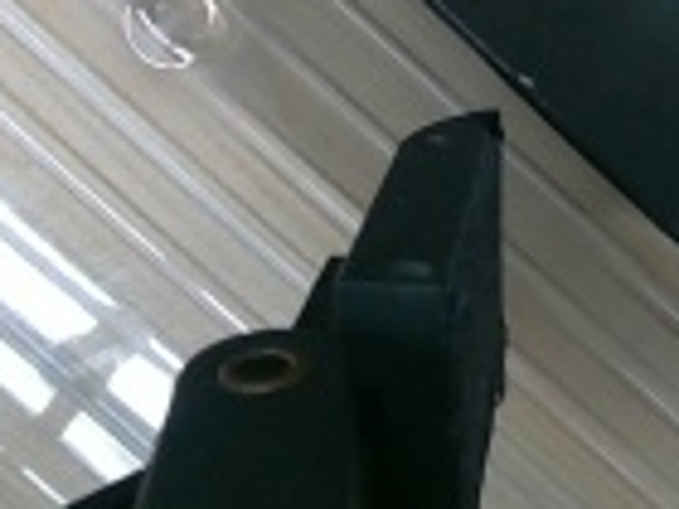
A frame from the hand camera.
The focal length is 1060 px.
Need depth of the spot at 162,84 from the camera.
151 millimeters.
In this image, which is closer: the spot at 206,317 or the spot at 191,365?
The spot at 191,365.
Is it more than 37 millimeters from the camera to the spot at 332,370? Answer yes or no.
Yes.
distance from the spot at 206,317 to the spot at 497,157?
64 millimeters.
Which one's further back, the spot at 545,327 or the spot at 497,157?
The spot at 545,327.
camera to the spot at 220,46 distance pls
149 millimeters.
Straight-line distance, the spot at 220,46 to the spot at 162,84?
9 millimeters.
